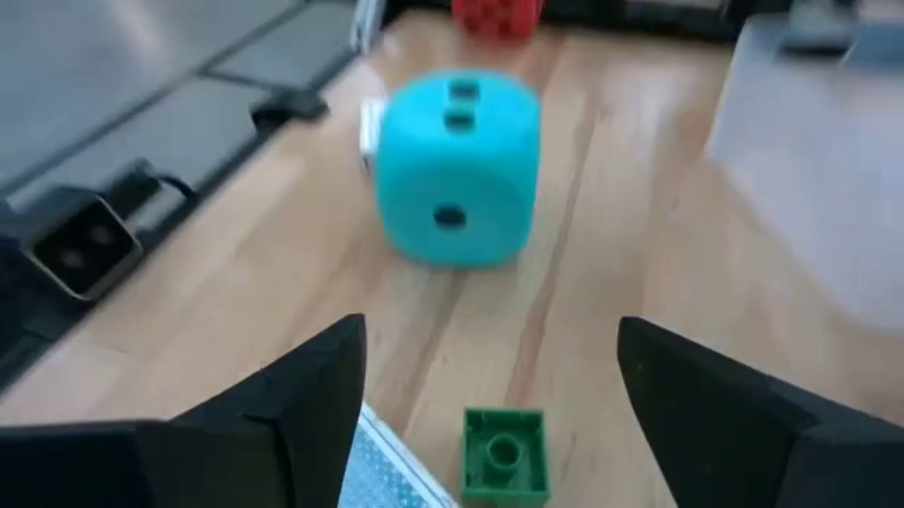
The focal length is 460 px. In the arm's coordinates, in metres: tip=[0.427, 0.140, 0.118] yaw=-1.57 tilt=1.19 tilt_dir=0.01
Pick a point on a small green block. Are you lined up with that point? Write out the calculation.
Small green block: pixel (504, 453)
Where the gripper would land if lowered straight down: (486, 485)
Offset right in the picture ≈ 0.008 m
Offset up in the picture ≈ 0.012 m
Picture right, in the arm's axes = (cos(yaw), sin(yaw)) = (cos(-1.57), sin(-1.57)) = (0.001, -1.000)
Picture up, in the arm's axes = (-sin(yaw), cos(yaw)) = (1.000, 0.001)
Move = offset right × picture right + offset up × picture up = 0.008 × (0.001, -1.000) + 0.012 × (1.000, 0.001) = (0.012, -0.008) m
Goal = tip + move = (0.427, 0.140) + (0.012, -0.008) = (0.439, 0.132) m
Distance to move = √(0.012² + (-0.008)²) = 0.014 m
Lined up (within 0.02 m)? 0.014 < 0.02, so yes
